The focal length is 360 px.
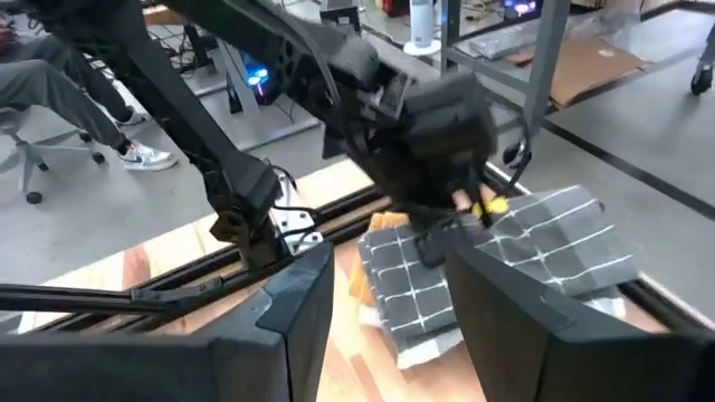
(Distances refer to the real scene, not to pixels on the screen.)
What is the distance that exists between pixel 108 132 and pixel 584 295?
236.1cm

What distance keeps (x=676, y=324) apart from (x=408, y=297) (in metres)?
0.288

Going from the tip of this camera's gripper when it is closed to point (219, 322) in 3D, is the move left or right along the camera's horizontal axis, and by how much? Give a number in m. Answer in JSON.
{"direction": "left", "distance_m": 0.034}

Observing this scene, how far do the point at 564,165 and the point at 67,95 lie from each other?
98.56 inches

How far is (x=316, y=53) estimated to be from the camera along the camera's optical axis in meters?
0.283

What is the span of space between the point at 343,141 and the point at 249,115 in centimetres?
200.3

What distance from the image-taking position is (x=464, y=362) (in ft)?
1.291

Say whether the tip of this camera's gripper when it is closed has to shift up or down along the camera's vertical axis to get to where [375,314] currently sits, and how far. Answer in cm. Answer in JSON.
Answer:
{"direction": "down", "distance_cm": 11.0}

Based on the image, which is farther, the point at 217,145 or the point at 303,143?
the point at 303,143

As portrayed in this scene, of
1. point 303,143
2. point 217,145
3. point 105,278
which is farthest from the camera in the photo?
point 303,143

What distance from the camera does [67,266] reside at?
5.526 feet

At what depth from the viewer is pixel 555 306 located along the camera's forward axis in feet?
0.218

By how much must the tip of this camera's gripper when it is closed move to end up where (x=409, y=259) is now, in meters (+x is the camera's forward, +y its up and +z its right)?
(0.283, -0.044, 0.047)

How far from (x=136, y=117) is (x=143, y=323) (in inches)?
90.13

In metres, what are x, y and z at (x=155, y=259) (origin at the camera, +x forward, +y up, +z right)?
(0.582, -0.094, -0.325)

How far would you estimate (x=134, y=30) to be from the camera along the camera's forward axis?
339mm

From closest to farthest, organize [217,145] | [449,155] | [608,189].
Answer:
[449,155]
[217,145]
[608,189]

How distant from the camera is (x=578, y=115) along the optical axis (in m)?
2.018

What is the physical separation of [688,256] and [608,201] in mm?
335

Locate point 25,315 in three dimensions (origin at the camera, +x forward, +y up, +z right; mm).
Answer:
(541, -172, -500)

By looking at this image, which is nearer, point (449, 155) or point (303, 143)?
point (449, 155)

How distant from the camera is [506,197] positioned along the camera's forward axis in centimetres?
56.0

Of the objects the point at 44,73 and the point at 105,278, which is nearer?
the point at 105,278

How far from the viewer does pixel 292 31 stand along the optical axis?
29.5 cm

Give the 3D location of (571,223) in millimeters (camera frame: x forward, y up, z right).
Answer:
(394, -24, 236)

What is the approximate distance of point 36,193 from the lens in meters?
2.177

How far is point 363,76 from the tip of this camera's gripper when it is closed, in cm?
21.9
